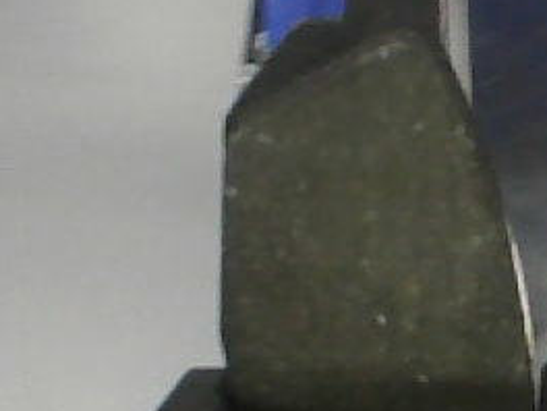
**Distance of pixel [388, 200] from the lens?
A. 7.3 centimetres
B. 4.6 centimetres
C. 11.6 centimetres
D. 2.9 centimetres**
C. 11.6 centimetres

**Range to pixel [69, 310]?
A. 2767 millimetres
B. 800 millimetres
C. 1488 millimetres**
C. 1488 millimetres

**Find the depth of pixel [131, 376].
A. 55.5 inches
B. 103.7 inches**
A. 55.5 inches

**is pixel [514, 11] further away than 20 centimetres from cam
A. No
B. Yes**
B. Yes

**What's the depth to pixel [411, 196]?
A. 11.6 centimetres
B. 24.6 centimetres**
A. 11.6 centimetres

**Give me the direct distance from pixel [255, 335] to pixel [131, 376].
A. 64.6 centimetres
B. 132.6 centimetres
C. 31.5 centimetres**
B. 132.6 centimetres

